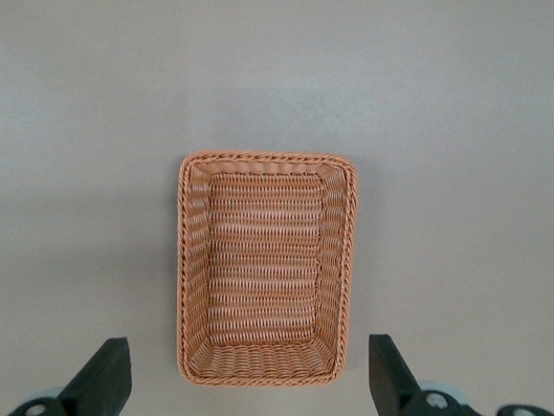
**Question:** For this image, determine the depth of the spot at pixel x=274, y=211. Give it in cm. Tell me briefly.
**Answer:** The estimated depth of the spot at pixel x=274, y=211 from the camera is 61.6 cm.

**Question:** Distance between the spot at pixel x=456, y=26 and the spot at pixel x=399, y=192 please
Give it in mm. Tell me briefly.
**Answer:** The spot at pixel x=456, y=26 and the spot at pixel x=399, y=192 are 257 mm apart.

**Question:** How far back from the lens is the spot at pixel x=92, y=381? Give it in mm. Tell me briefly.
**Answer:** The spot at pixel x=92, y=381 is at a depth of 120 mm.

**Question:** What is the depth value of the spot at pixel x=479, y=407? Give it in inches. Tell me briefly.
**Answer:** From the viewpoint of this photo, the spot at pixel x=479, y=407 is 27.2 in away.

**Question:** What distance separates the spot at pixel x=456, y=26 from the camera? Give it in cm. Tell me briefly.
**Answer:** In camera coordinates, the spot at pixel x=456, y=26 has a depth of 58.4 cm.

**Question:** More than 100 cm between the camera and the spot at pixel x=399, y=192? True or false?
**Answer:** false

